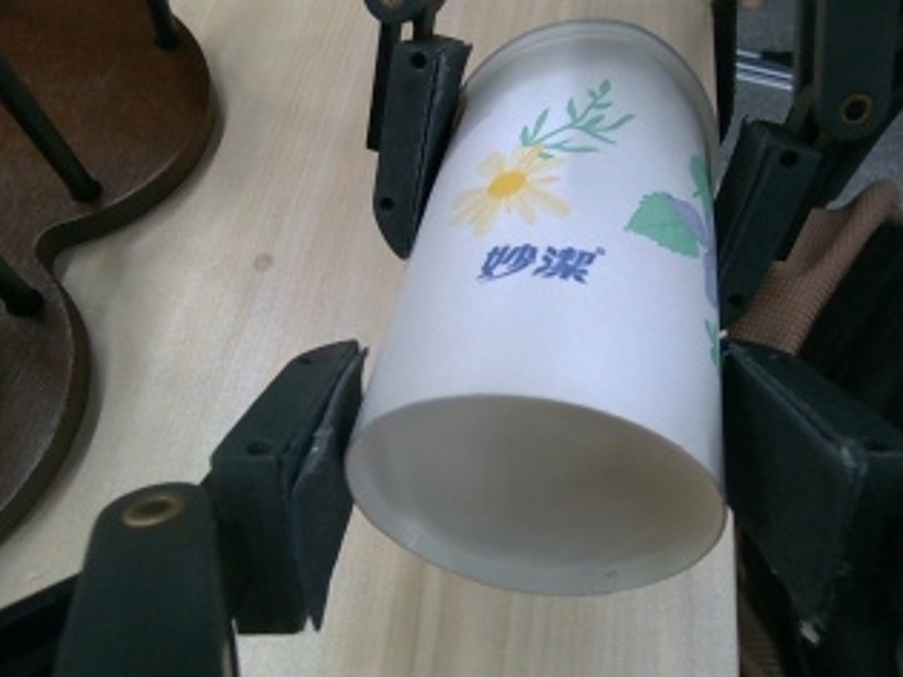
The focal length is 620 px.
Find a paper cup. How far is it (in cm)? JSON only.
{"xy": [534, 451], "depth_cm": 7.0}
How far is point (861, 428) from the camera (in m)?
0.06
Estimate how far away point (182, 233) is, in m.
0.19
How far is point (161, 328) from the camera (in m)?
0.18
